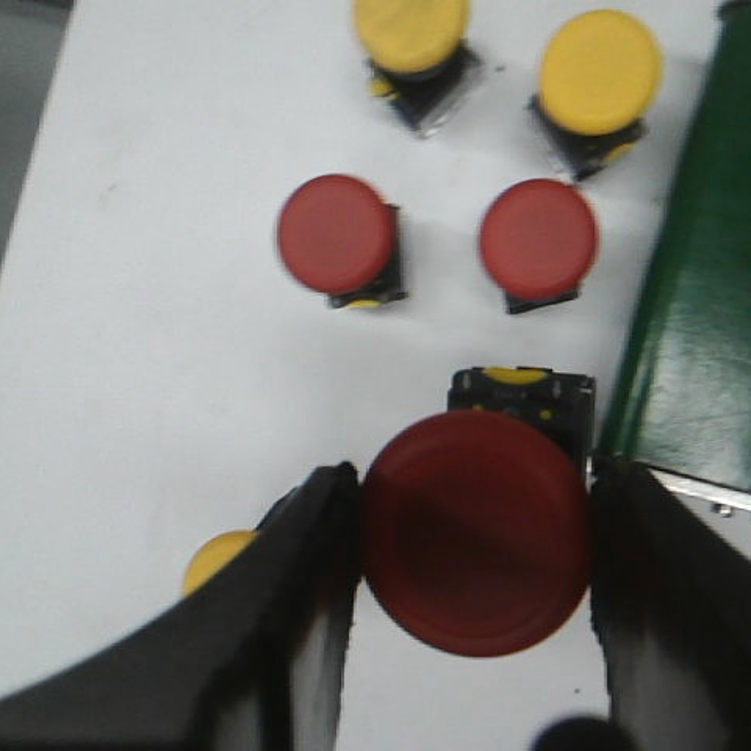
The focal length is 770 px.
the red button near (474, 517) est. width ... 3.5 cm.
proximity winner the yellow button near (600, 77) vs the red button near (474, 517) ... The red button.
